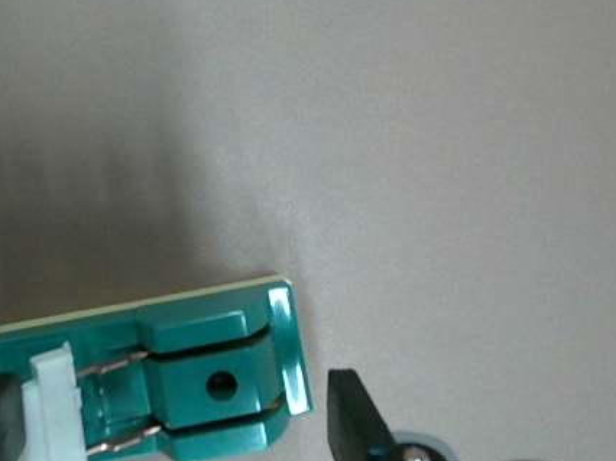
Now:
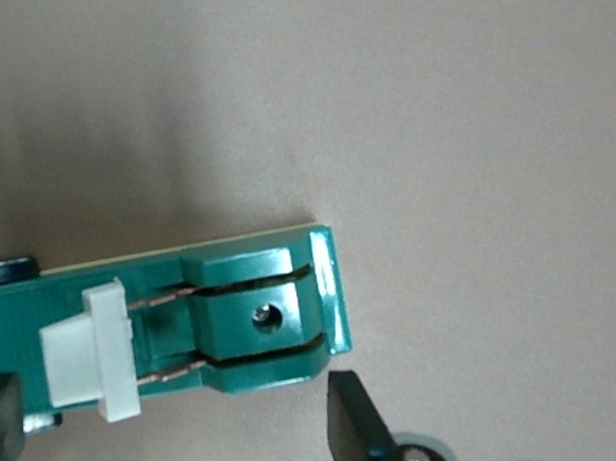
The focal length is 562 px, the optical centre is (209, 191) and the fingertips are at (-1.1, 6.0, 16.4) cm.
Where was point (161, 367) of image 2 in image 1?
[114, 433]
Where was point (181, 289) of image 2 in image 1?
[135, 353]
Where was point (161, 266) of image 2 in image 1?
[115, 327]
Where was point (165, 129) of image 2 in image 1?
[136, 176]
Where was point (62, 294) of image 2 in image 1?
[13, 356]
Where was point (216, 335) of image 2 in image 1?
[169, 403]
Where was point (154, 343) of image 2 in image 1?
[107, 407]
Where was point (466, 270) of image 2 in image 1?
[432, 322]
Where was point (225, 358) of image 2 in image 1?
[178, 426]
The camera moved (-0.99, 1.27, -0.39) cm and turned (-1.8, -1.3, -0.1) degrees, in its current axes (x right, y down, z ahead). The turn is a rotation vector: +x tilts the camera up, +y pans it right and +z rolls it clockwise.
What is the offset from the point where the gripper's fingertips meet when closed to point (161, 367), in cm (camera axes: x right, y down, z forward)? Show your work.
Match in image 1: (114, 433)
Lens distortion: small
With the camera's turn undone = (114, 433) rotated by (1.8, 1.3, 0.1) degrees = (128, 411)
Disparity in y = 411 - 367 = 44 px
Pixels from centre = 411 - 191 = 220 px
Depth = (focal length * move down - pixels from centre * move ahead) / disparity = (562 * 1.27 - 220 * (-0.39)) / 44 = (713.74 - (-85.8)) / 44 = 799.54 / 44 = 18.2 cm
Right of the camera = (x - centre x) * depth / focal length = (161 - 209) * 18.2 / 562 = -1.6 cm
Down from the camera = (y - centre y) * depth / focal length = (367 - 191) * 18.2 / 562 = 5.7 cm
From the fingertips = (right, down, depth) - fingertips = (-1.6, 5.7, 18.2) - (-1.1, 6.0, 16.4) = (-0.5, -0.3, 1.8) cm
Would the fingertips close on that exact spot? no
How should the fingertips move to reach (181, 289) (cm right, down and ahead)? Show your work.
Match in image 1: (135, 353)
Lens distortion: small
With the camera's turn undone = (135, 353) rotated by (1.8, 1.3, 0.1) degrees = (148, 334)
Disparity in y = 334 - 289 = 45 px
Pixels from centre = 334 - 191 = 143 px
Depth = (focal length * move down - pixels from centre * move ahead) / disparity = (562 * 1.27 - 143 * (-0.39)) / 45 = (713.74 - (-55.77)) / 45 = 769.51 / 45 = 17.1 cm
Right of the camera = (x - centre x) * depth / focal length = (181 - 209) * 17.1 / 562 = -0.9 cm
Down from the camera = (y - centre y) * depth / focal length = (289 - 191) * 17.1 / 562 = 3.0 cm
From the fingertips = (right, down, depth) - fingertips = (-0.9, 3.0, 17.1) - (-1.1, 6.0, 16.4) = (0.2, -3.0, 0.7) cm
Would the fingertips close on that exact spot? no
